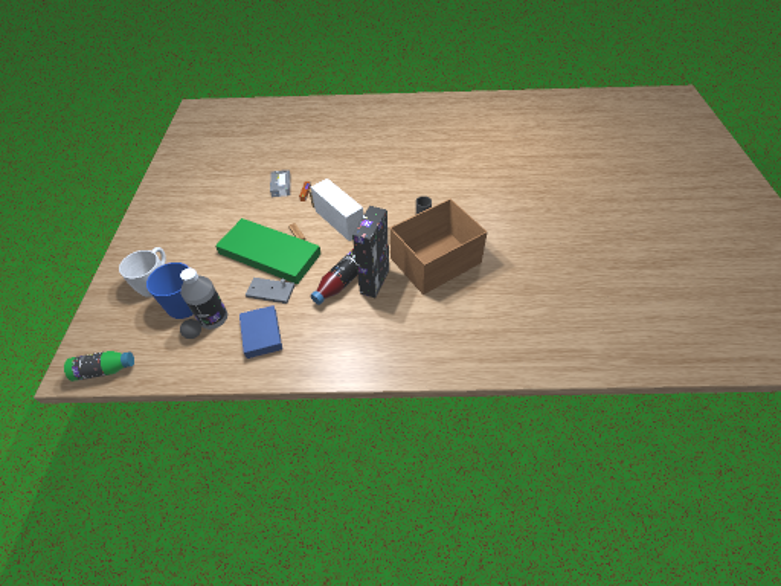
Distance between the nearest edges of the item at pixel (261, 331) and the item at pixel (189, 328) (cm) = 8.3
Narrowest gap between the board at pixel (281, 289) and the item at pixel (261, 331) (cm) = 2.5
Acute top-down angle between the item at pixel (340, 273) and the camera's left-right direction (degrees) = 53
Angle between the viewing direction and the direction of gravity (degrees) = 38
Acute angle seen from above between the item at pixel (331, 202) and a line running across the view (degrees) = 50
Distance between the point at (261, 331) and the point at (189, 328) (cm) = 14.9
